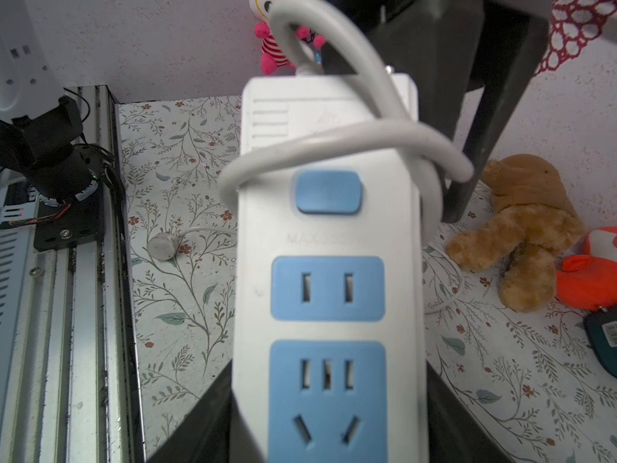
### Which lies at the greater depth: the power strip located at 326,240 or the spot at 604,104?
the spot at 604,104

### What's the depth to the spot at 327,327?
around 7.1 cm

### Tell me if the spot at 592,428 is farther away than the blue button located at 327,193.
yes

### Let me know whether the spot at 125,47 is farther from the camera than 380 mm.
yes

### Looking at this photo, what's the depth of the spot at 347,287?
around 7.2 cm

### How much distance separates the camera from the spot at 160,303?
around 34.0 cm

